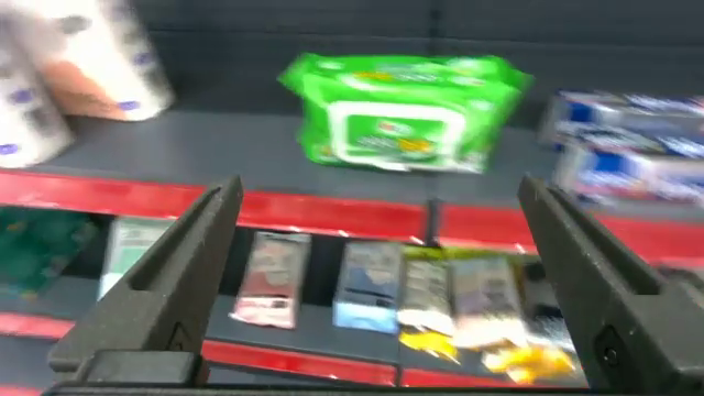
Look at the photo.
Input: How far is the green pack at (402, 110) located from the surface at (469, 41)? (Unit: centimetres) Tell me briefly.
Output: Straight line: 27.5 centimetres.
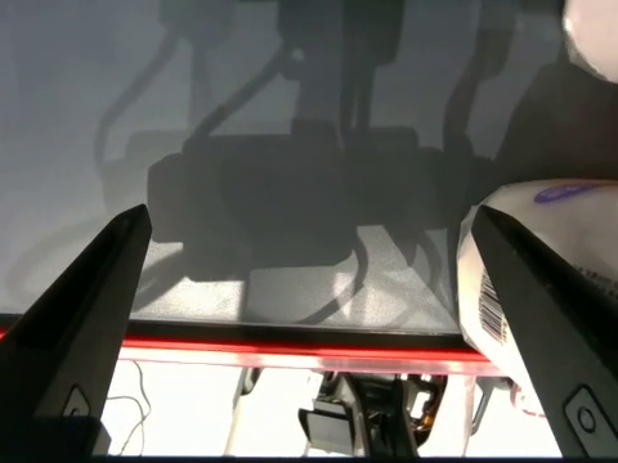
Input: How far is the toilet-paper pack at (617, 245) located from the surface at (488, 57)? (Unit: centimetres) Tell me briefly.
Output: Straight line: 9.0 centimetres.
